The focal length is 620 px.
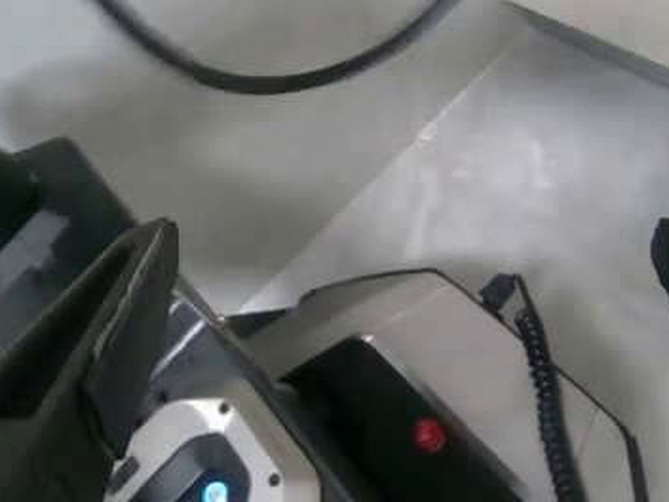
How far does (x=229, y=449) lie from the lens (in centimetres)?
51.9

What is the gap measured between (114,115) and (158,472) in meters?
0.417

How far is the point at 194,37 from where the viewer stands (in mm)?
729

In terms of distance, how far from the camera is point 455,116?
1.003 m

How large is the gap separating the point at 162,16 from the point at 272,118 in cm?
20.6

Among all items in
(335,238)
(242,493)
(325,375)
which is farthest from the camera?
(335,238)

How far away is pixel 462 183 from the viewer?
3.083 feet

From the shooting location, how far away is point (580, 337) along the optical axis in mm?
762

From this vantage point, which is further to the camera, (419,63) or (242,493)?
(419,63)

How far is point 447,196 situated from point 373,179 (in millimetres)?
140

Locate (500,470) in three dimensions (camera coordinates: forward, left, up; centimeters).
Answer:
(65.5, -17.8, -23.5)

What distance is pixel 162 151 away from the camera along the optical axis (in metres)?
0.795

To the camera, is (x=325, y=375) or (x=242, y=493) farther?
(x=325, y=375)

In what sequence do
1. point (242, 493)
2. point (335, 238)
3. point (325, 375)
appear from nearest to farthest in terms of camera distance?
point (242, 493)
point (325, 375)
point (335, 238)

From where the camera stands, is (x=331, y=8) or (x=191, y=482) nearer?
(x=191, y=482)

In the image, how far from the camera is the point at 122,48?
0.705 meters

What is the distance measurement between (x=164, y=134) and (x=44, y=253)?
236mm

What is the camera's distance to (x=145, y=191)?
0.825 m

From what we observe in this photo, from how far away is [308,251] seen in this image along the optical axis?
102.0cm

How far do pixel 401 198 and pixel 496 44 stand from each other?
294 mm

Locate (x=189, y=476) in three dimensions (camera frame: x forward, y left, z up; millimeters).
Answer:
(515, 117, -183)

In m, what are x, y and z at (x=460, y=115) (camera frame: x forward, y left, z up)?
(0.999, -0.206, 0.220)

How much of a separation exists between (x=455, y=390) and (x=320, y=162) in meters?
0.415
